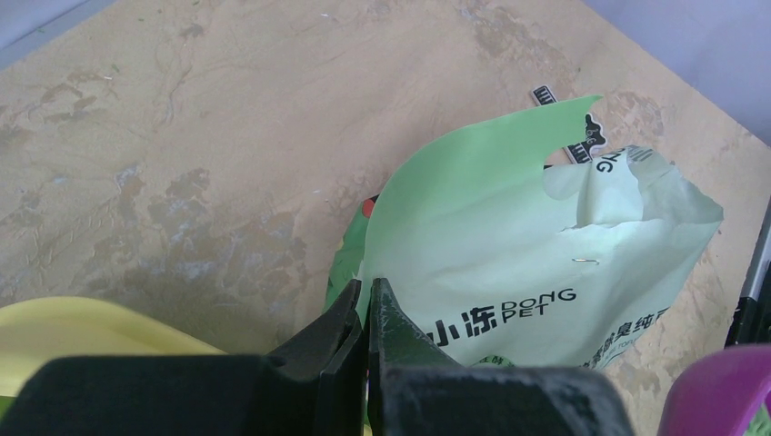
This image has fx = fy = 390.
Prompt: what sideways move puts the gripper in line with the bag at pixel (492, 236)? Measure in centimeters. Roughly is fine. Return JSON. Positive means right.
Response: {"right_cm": 5}

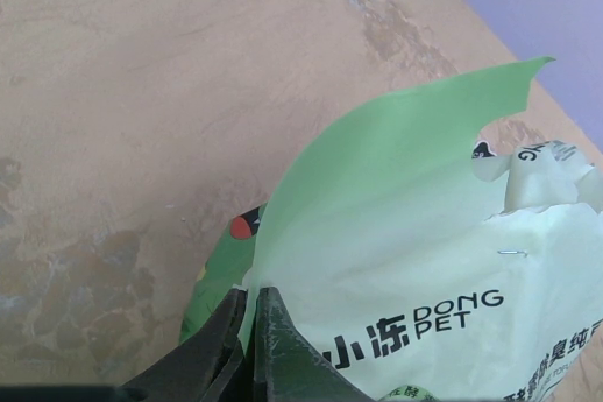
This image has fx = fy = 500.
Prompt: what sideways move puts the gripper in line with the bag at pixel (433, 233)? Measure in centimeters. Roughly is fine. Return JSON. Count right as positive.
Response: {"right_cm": 6}

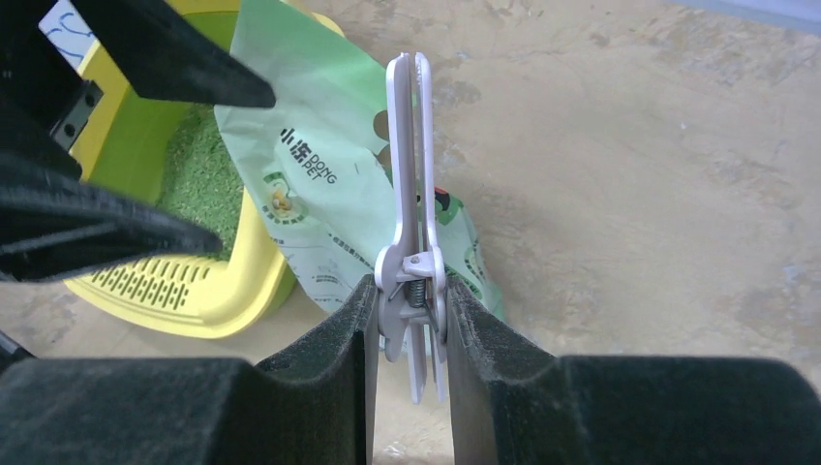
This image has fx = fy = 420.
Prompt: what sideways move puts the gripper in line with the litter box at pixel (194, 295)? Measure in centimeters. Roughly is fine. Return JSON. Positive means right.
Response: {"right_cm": -21}

